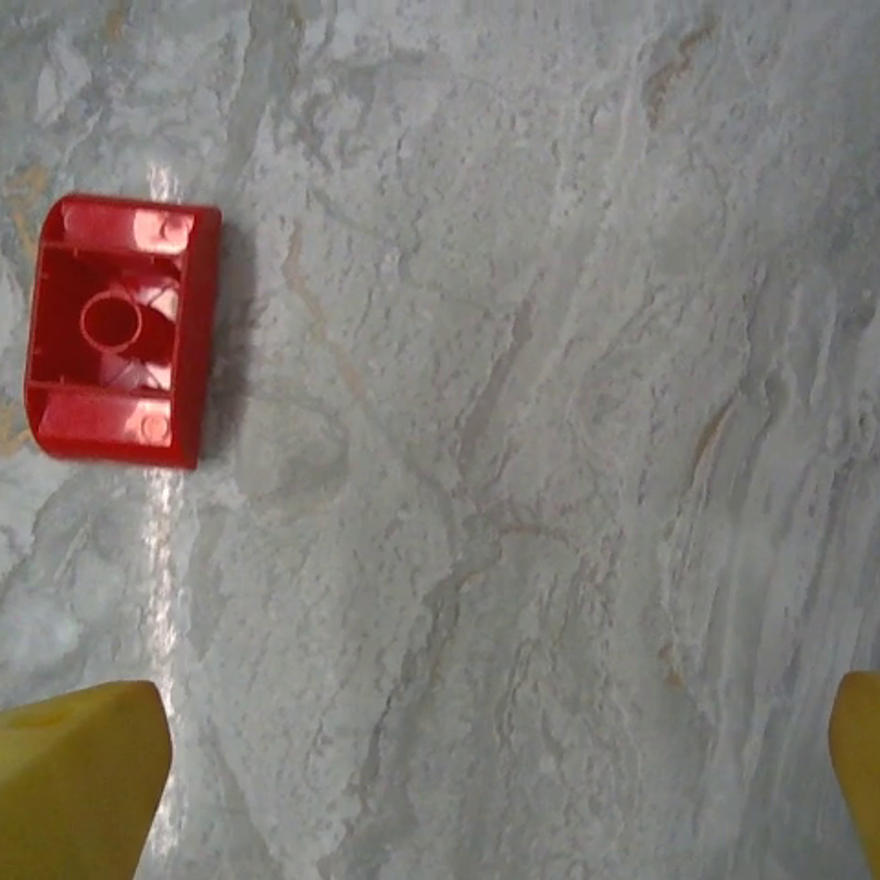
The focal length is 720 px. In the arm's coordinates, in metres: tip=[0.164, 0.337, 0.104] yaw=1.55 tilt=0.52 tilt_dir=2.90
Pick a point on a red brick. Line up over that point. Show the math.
Red brick: at (121, 330)
Going straight down, the gripper lands at: (456, 603)
Gap right in the image ≈ -0.075 m
Gap up in the image ≈ 0.065 m
Image right, in the arm's axes = (cos(yaw), sin(yaw)) = (cos(1.55), sin(1.55)) = (0.021, 1.000)
Image up, in the arm's axes = (-sin(yaw), cos(yaw)) = (-1.000, 0.021)
Move = gap right × image right + gap up × image up = -0.075 × (0.021, 1.000) + 0.065 × (-1.000, 0.021) = (-0.067, -0.074) m
Target = tip + move = (0.164, 0.337) + (-0.067, -0.074) = (0.097, 0.263) m
Length of the move = √((-0.067)² + (-0.074)²) = 0.100 m
Already lined up (within 0.02 m)? 0.100 ≥ 0.02, so no
